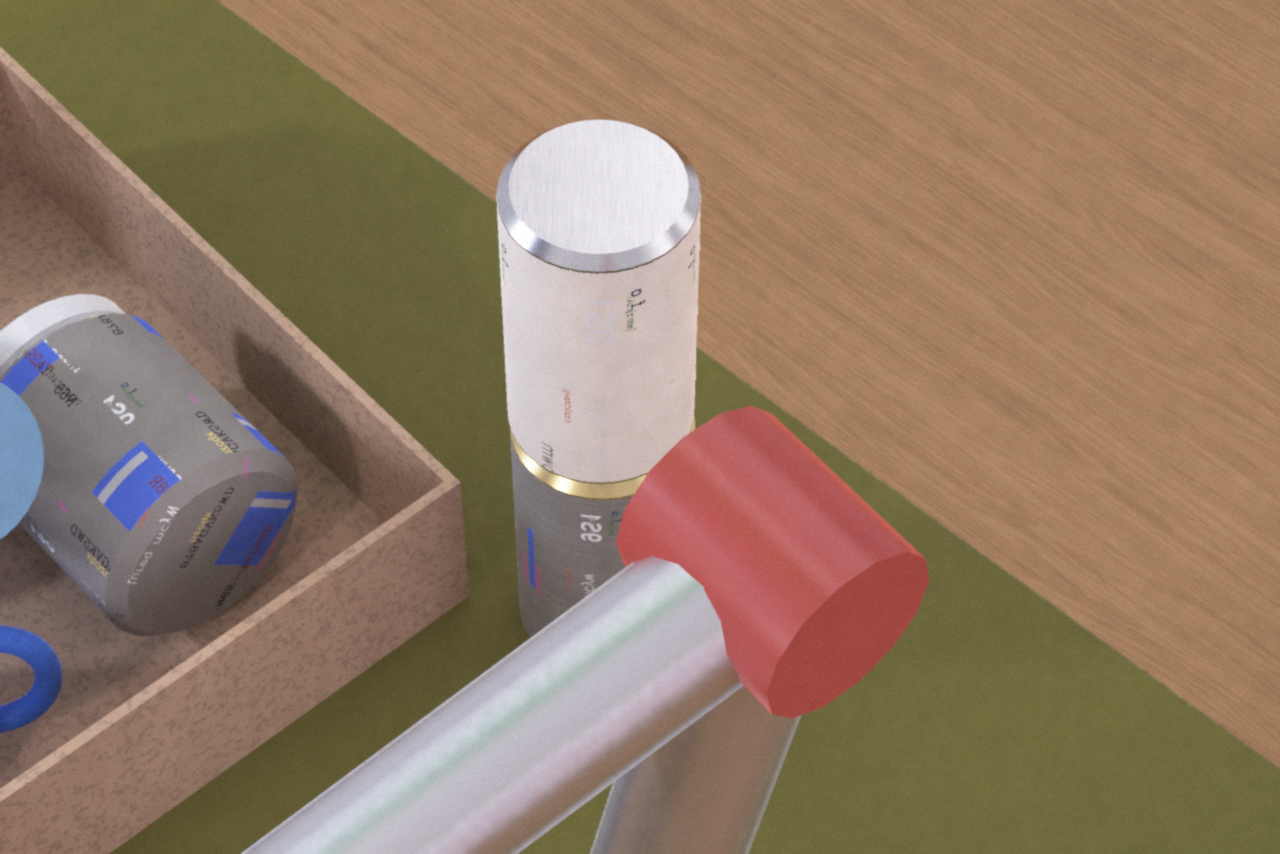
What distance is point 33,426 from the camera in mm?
989

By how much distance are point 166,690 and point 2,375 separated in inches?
6.05

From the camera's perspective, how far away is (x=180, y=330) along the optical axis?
1.214 m

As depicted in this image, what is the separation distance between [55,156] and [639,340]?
37.1 cm

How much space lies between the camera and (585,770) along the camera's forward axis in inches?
27.78

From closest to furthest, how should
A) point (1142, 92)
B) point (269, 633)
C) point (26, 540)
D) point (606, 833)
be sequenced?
point (606, 833), point (269, 633), point (26, 540), point (1142, 92)

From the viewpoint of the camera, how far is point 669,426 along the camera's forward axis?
100.5 cm

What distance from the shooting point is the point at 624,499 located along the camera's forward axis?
3.355ft

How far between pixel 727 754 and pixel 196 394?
41.2cm

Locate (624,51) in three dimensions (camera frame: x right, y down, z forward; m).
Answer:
(-0.012, -0.288, 2.241)

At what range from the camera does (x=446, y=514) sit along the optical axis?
1086 mm

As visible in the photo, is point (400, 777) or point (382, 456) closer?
point (400, 777)

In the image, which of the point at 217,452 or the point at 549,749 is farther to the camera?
the point at 217,452

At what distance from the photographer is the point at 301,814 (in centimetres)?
71.7

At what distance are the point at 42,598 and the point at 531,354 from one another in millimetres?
269

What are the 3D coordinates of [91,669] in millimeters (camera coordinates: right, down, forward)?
(-209, 93, 1113)

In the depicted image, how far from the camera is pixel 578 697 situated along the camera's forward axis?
0.701 metres

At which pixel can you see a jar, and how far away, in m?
[142, 468], 1.062 m
